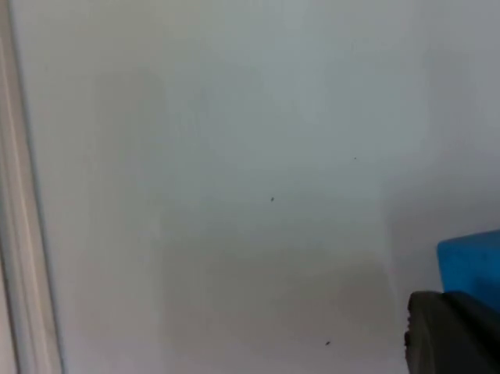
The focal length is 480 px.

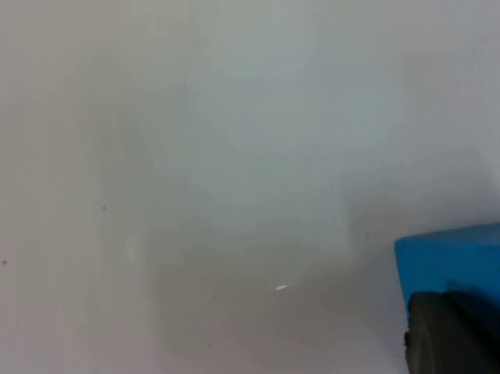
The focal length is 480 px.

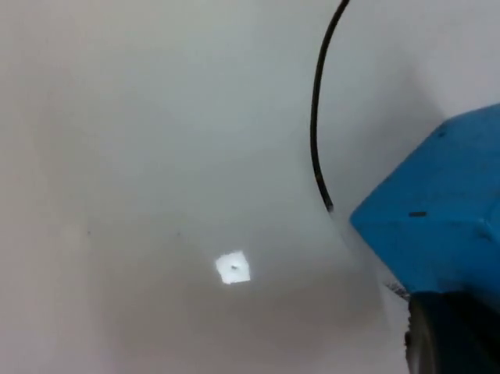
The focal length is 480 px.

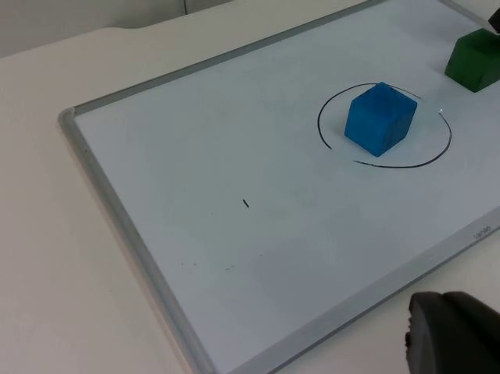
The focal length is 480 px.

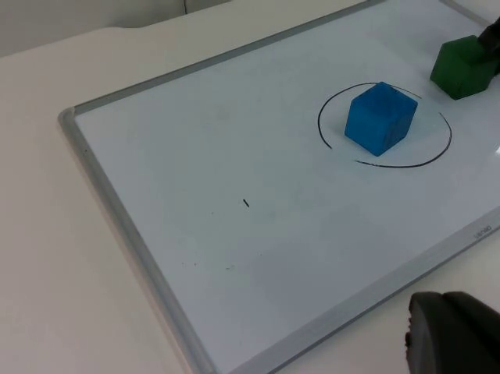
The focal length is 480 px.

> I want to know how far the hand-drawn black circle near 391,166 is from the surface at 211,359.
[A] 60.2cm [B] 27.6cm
B
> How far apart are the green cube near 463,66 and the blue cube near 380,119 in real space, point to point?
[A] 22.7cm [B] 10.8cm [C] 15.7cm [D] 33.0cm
C
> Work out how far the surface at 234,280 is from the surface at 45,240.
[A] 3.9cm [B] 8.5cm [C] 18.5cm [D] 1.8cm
C
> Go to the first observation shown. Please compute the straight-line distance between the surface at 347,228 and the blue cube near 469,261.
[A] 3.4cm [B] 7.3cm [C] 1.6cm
A
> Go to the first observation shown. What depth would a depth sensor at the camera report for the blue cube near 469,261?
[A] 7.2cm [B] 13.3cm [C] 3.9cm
B
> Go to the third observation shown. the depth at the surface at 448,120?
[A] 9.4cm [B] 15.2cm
B
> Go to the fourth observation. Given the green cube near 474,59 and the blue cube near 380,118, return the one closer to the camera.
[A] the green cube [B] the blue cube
B
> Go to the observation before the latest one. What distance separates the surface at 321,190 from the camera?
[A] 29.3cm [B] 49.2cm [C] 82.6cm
B
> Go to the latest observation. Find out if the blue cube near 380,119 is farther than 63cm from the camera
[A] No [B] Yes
A
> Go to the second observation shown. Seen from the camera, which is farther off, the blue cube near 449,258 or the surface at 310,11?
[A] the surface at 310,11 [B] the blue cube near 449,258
A
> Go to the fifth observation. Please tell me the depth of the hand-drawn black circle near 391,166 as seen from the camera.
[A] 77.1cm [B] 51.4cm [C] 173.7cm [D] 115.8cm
B
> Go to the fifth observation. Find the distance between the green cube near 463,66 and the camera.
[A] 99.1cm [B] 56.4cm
B
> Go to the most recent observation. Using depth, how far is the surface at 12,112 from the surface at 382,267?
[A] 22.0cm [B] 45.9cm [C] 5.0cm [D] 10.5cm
B
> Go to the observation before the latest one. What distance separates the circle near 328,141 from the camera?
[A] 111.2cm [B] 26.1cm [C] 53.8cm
C
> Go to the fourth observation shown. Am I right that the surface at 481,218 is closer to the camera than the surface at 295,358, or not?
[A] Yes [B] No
B
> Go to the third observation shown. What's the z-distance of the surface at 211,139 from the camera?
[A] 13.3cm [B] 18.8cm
A
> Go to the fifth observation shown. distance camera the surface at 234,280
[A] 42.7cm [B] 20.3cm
A
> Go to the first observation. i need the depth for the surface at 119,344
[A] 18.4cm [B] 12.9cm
B
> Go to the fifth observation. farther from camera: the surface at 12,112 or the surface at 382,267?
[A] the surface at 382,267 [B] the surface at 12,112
B
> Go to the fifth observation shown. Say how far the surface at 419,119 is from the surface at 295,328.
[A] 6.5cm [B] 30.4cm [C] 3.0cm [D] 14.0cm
B
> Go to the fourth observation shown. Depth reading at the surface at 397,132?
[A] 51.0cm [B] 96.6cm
A
